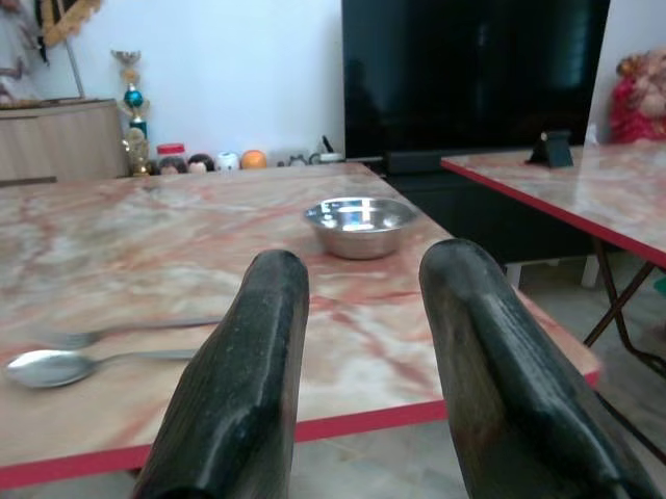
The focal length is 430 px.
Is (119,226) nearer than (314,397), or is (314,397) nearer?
(314,397)

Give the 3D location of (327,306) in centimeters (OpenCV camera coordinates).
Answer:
(-1.0, 5.5, 41.7)

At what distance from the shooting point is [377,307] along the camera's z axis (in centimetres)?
41.2

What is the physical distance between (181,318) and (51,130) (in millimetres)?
969

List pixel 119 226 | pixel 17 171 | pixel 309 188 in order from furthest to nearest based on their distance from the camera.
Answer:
pixel 17 171 → pixel 309 188 → pixel 119 226

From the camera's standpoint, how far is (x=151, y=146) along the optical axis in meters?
1.644

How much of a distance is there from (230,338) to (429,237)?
0.533 m

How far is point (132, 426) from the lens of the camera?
276 mm

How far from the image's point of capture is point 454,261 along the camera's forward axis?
0.091 metres

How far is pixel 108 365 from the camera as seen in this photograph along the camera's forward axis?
33.8 cm

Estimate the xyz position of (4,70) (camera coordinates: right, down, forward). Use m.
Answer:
(-0.994, -0.538, 1.256)

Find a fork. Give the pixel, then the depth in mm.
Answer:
(94, 335), 377 mm

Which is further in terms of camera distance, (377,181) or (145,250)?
(377,181)

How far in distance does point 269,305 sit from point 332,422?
232 mm

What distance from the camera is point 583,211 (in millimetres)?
660

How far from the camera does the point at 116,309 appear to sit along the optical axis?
42.3 cm

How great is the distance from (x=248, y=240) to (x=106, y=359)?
0.277 m

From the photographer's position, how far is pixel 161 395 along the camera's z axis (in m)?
0.304
